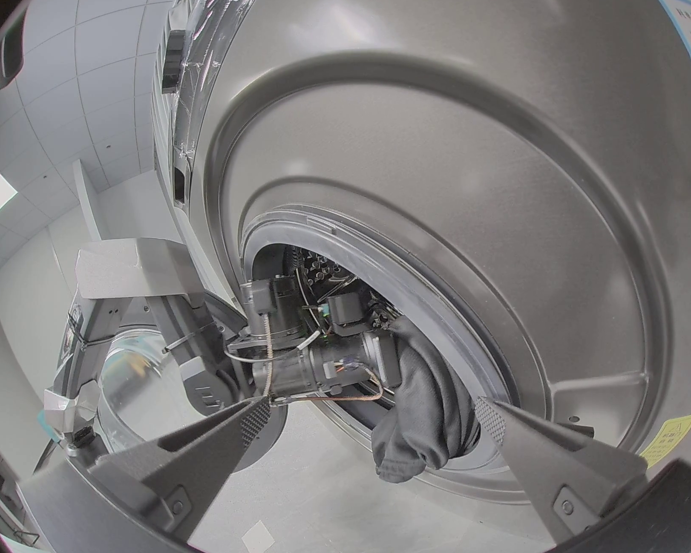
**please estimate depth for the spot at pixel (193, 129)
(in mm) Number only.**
156

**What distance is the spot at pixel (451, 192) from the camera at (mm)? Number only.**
63

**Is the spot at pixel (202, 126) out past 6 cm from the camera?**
yes

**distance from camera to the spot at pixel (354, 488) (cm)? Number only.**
44.2

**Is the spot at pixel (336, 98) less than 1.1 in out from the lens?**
no

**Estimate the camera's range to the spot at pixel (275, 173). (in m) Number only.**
0.124

